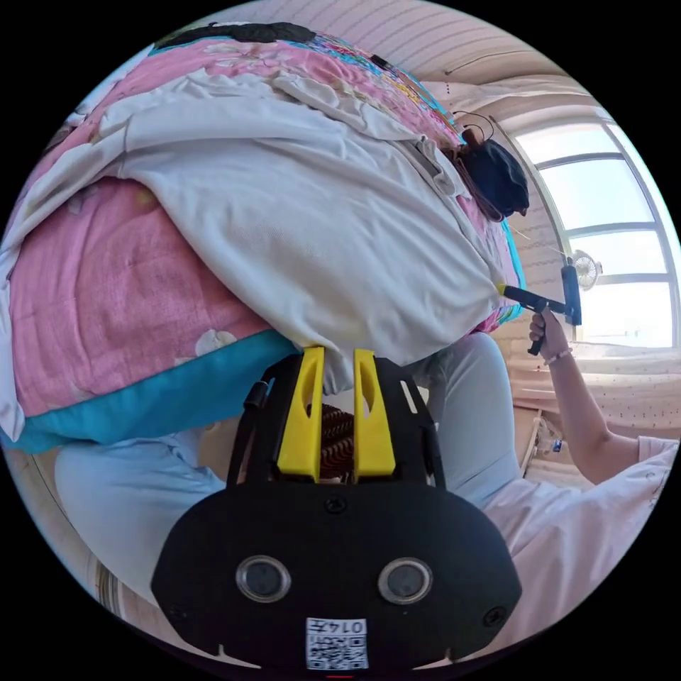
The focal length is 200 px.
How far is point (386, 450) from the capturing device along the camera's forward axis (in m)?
0.066

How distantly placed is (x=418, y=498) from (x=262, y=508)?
45 millimetres

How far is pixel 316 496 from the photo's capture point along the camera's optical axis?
4.8cm

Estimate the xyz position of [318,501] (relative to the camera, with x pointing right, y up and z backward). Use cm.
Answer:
(-0.7, -4.3, -4.6)

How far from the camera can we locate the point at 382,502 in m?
0.046

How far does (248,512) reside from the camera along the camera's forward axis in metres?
0.041

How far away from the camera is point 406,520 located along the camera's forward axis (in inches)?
1.62

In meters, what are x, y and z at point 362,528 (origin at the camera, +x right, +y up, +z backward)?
(0.005, -0.047, -0.040)

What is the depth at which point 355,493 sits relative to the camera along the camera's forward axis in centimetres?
4.9

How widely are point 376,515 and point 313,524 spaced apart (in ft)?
0.056

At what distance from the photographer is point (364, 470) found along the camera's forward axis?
0.199 feet

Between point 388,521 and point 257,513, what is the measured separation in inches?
1.41

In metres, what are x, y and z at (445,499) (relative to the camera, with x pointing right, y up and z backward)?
(0.031, -0.045, -0.046)

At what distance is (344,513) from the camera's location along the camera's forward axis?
4.4 cm

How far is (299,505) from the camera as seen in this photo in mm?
45

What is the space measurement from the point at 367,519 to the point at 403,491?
0.044 ft

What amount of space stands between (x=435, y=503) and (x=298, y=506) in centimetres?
4.0
